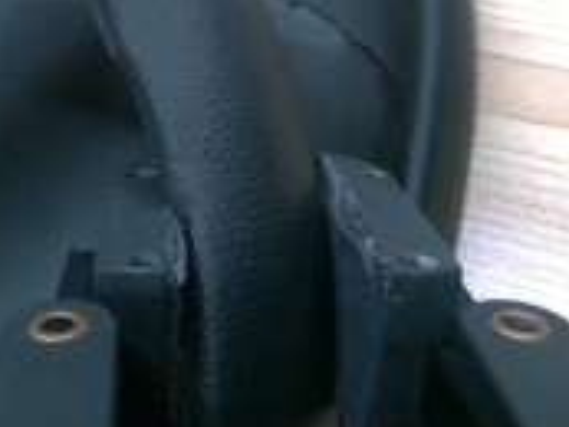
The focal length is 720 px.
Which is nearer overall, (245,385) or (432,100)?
(245,385)

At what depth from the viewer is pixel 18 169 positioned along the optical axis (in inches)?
5.62

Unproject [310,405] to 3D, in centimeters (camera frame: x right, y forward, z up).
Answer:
(0.3, 8.3, -2.2)

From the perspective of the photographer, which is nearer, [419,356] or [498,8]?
[419,356]

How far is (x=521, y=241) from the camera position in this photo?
0.448 feet

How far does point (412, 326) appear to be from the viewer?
0.075 metres

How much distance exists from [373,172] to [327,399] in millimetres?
28

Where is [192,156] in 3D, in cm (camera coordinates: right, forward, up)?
(-1.1, 8.1, 0.7)

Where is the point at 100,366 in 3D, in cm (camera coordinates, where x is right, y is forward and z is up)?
(-1.7, 6.3, -1.4)

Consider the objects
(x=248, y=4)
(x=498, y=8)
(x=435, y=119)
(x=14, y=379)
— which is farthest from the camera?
(x=498, y=8)

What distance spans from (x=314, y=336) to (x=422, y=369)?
0.043ft

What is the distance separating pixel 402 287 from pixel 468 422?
0.044 feet

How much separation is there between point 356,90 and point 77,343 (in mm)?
75

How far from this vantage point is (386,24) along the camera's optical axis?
129 mm

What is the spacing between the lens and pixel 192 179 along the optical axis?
0.081 m

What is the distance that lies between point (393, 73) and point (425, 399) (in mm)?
63

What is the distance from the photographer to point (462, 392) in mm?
71

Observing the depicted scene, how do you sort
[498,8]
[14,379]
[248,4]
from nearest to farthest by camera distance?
[14,379] → [248,4] → [498,8]

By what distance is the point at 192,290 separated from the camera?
0.079 metres

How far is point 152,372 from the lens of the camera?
73 millimetres

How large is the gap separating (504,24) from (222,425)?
4.38 inches

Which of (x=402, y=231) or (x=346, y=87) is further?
(x=346, y=87)

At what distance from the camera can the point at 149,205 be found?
84 mm
